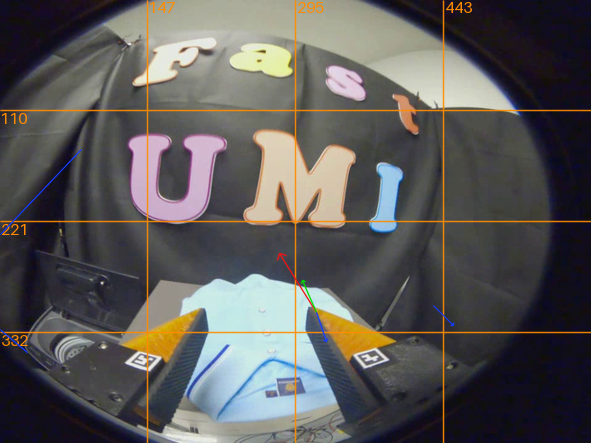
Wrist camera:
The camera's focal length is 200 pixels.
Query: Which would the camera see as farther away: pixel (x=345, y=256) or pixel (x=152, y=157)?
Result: Pixel (x=345, y=256).
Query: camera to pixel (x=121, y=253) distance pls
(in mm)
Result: Approx. 451 millimetres.
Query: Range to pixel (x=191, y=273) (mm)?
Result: Approx. 531 millimetres.
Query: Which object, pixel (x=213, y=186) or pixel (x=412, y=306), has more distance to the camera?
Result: Pixel (x=412, y=306).
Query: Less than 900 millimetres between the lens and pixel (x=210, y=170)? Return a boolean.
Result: True
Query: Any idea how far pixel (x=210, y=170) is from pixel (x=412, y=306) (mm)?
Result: Approx. 1195 millimetres.
